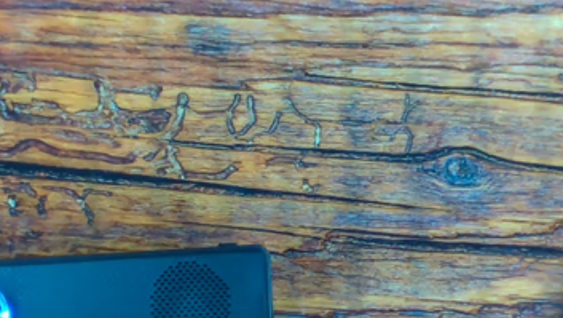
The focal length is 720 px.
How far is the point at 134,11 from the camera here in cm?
45.2

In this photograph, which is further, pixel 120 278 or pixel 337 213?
pixel 337 213

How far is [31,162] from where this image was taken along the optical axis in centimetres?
44.7

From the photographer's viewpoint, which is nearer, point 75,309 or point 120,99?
point 75,309

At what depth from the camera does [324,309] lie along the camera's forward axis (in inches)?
17.45

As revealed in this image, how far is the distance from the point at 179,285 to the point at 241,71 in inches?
5.55

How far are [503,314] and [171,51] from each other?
0.26 meters

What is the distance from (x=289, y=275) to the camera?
44.4cm

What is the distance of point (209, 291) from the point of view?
388mm

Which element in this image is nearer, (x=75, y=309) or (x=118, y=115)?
(x=75, y=309)

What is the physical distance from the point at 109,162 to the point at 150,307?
4.14 inches

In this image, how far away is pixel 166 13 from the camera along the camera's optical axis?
1.485 ft

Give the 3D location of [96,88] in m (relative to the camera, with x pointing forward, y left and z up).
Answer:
(0.450, 0.114, 0.043)

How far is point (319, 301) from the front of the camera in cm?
44.3

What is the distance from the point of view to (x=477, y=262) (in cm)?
44.4

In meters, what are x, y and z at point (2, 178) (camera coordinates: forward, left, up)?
(0.447, 0.172, -0.012)

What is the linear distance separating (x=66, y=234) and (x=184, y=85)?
11.7 cm

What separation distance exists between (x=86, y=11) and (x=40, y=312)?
7.26 inches

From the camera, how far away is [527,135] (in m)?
0.45

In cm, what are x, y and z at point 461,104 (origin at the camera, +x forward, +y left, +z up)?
(44.9, -11.2, 3.4)

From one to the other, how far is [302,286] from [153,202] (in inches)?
4.18
